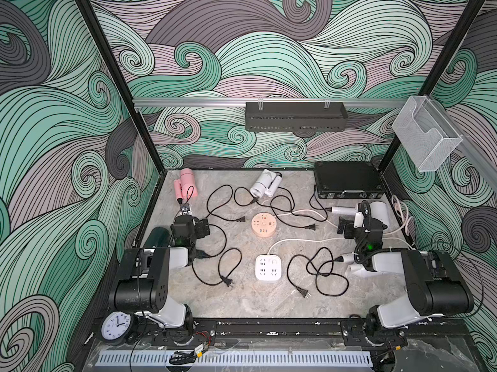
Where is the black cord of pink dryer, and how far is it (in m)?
(184, 204), 0.845 m
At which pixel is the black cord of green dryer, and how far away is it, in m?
(227, 281), 0.845 m
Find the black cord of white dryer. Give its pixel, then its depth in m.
(309, 226), 0.995 m
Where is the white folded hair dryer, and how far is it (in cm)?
(268, 183), 112.5 cm
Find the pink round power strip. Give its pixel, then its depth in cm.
(263, 224), 98.6 cm
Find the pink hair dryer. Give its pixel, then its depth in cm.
(185, 188), 110.4 cm
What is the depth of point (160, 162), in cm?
121.7
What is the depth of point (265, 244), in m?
0.960
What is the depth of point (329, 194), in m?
1.064
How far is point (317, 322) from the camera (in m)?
0.778
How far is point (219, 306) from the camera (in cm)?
80.4
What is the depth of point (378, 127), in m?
1.090
